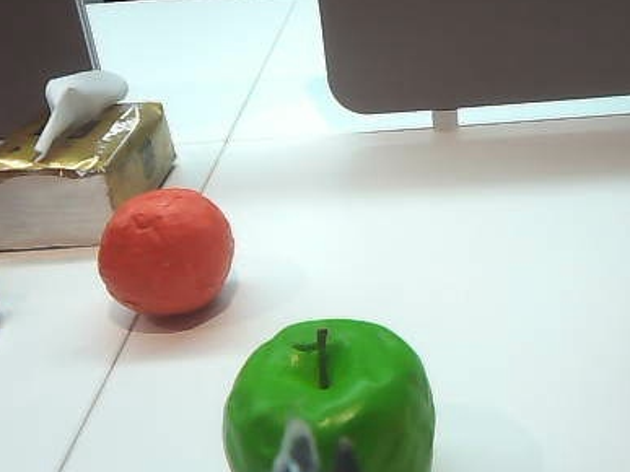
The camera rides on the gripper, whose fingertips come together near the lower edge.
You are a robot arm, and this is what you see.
1. Am I, at my fingertips, closer than 200 mm to the orange ball seen at 166,246? (Y/N)
N
2. What forward advance puts the fingertips level with the green apple seen at 347,376?
130 mm
